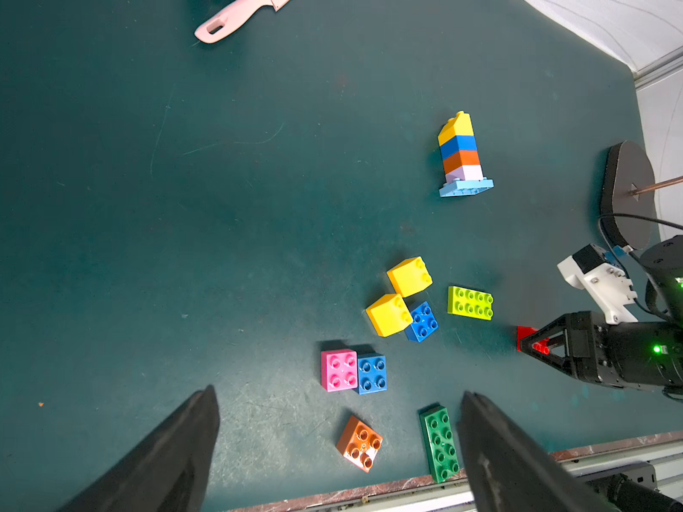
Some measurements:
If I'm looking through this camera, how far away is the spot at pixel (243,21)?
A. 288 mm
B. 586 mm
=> A
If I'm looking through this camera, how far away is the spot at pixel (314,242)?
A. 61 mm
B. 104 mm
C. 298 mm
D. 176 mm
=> C
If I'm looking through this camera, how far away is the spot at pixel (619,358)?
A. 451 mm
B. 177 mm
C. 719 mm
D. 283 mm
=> D
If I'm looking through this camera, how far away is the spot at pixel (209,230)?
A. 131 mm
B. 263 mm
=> B
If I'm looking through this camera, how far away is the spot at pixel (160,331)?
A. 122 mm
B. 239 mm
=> B
